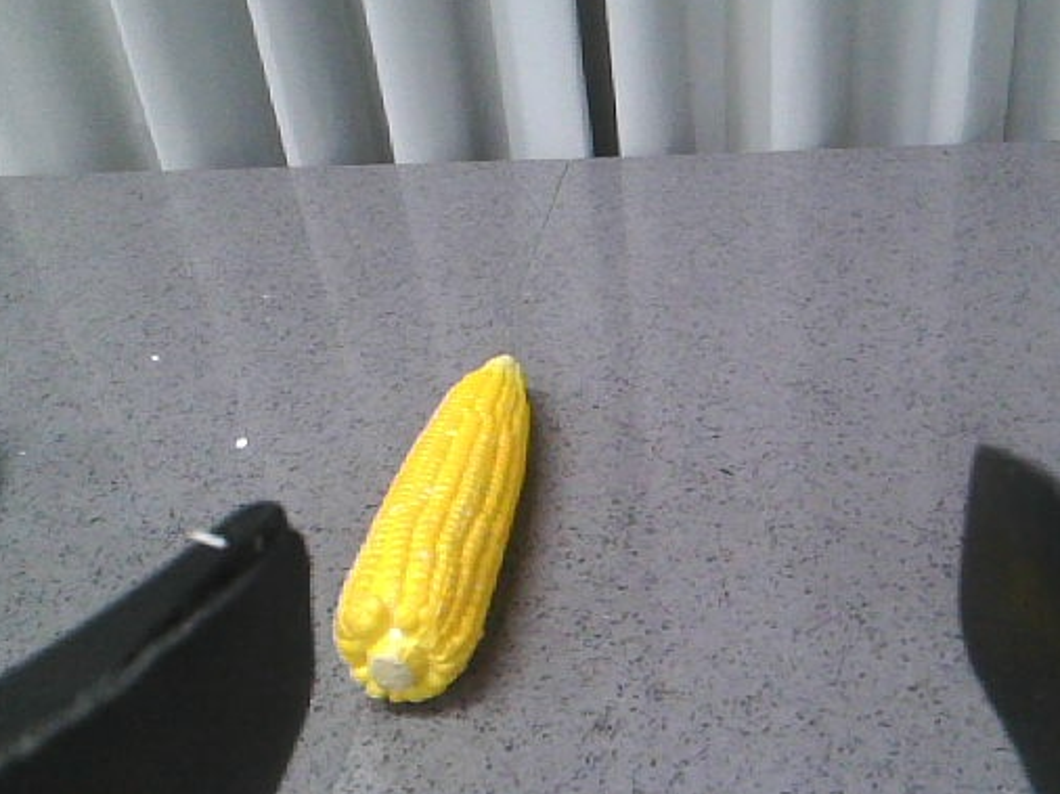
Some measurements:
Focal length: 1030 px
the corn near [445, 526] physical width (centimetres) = 5.0
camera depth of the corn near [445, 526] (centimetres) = 36.5
